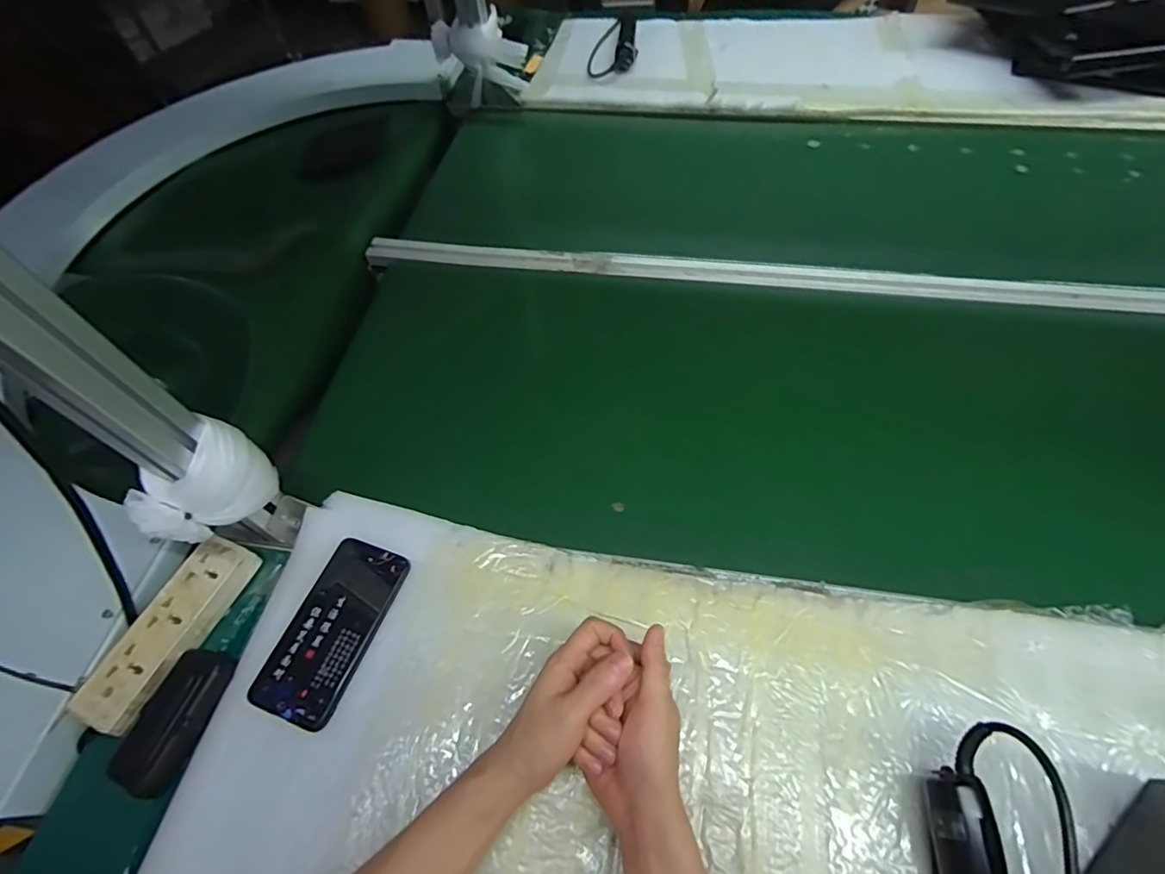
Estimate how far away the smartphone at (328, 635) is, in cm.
48.7
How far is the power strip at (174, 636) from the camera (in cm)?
49.2
